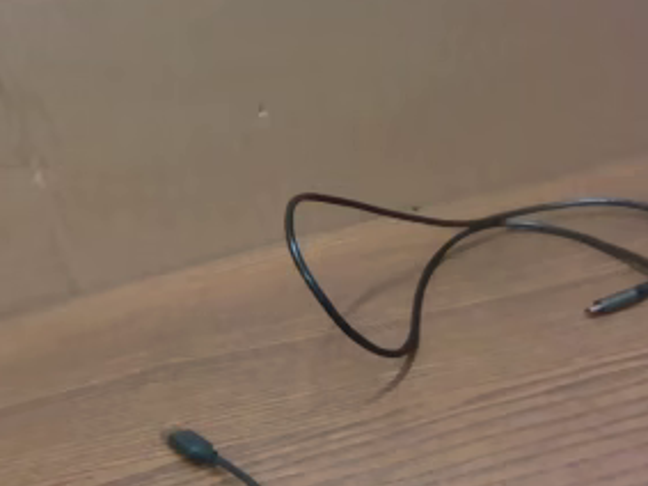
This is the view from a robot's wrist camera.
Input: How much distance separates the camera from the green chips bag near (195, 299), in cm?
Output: Not found.
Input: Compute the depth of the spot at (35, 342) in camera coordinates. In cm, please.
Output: Approx. 56.4 centimetres.
